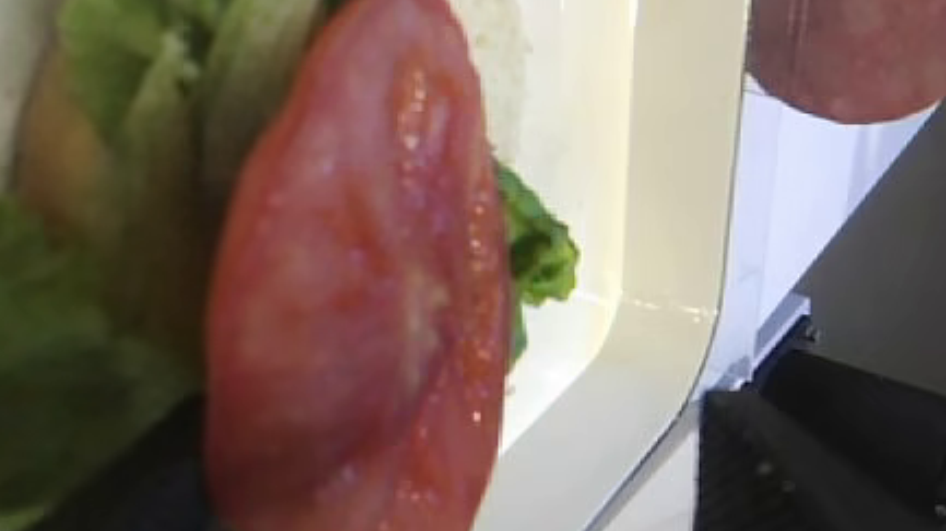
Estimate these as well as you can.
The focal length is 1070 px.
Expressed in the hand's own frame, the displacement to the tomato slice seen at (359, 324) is 1.2 cm to the left, 1.8 cm up and 0.1 cm back.
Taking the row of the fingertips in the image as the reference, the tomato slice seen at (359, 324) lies above it.
